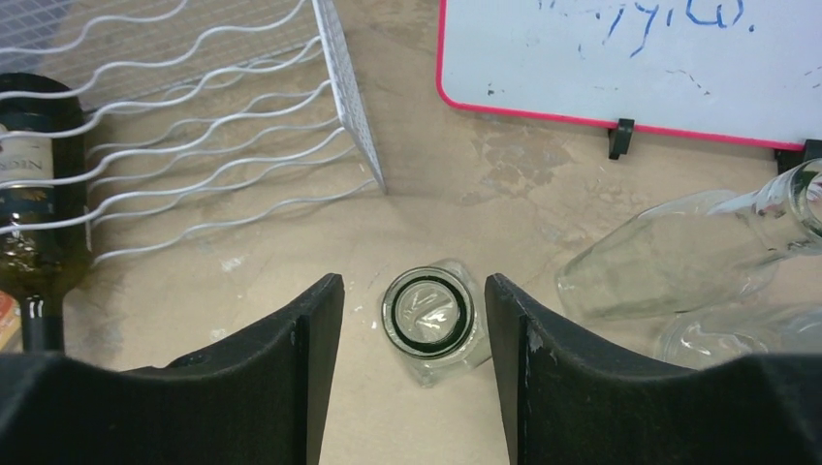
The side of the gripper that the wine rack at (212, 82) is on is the left.
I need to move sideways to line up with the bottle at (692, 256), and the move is 12.2 centimetres to the right.
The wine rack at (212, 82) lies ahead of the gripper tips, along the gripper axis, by 34.5 centimetres.
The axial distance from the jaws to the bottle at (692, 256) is 2.7 centimetres.
